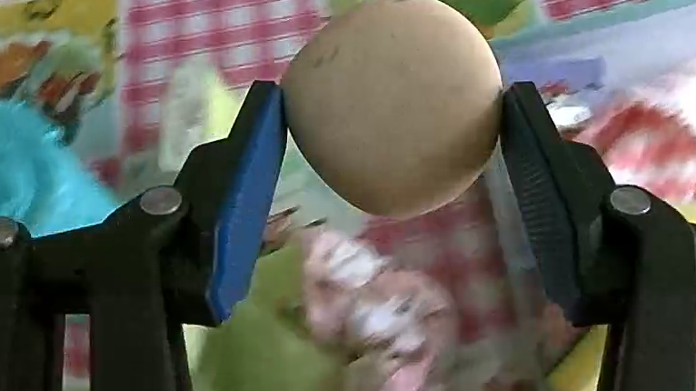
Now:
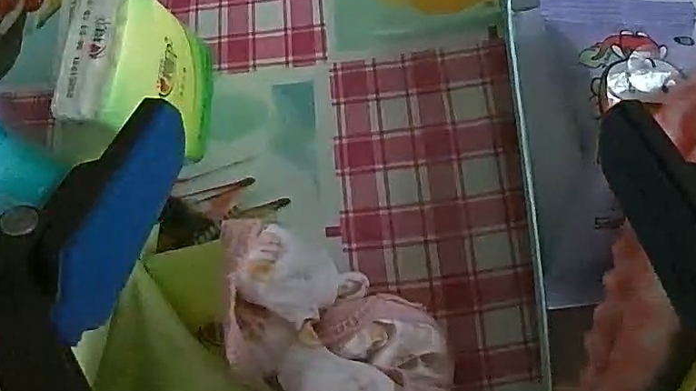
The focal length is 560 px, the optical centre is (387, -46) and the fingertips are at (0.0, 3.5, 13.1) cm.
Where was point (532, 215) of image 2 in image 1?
[497, 214]
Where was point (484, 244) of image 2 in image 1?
[465, 237]
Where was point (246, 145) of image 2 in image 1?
[288, 185]
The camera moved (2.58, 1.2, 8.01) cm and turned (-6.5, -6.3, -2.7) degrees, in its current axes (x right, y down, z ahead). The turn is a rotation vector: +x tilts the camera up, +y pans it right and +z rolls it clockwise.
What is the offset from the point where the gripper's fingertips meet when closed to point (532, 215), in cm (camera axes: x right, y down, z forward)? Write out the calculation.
Same point in image 1: (497, 214)
Lens distortion: too large to triangulate
Depth by eye ~ 13.7 cm
Right of the camera ~ 3.9 cm
Down from the camera ~ 7.1 cm
Offset = (right, down, depth) - fingertips = (3.9, 7.1, 13.7) - (0.0, 3.5, 13.1) = (3.9, 3.6, 0.6) cm
Is that point where the fingertips would close? no
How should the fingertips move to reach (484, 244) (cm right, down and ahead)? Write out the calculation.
Same point in image 1: (465, 237)
Lens distortion: too large to triangulate
Depth by eye ~ 16.1 cm
Right of the camera ~ 3.1 cm
Down from the camera ~ 9.3 cm
Offset = (right, down, depth) - fingertips = (3.1, 9.3, 16.1) - (0.0, 3.5, 13.1) = (3.1, 5.8, 3.0) cm
Is that point where the fingertips would close? no
